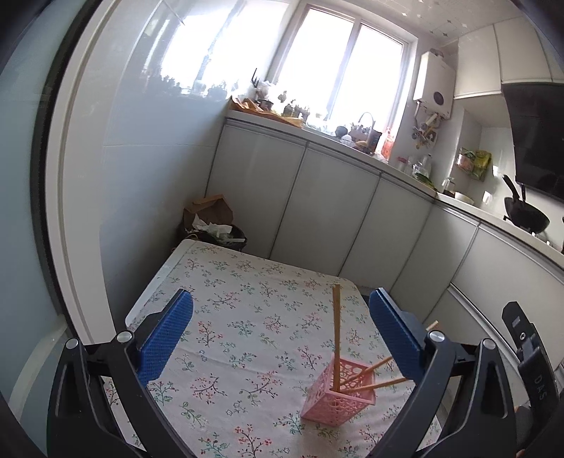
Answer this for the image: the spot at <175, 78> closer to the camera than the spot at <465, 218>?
yes
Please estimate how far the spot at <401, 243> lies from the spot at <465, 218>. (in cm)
40 centimetres
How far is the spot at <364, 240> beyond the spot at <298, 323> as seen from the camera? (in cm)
61 centimetres
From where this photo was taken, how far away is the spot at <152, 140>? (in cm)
38 centimetres
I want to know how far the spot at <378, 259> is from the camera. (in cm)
110 centimetres
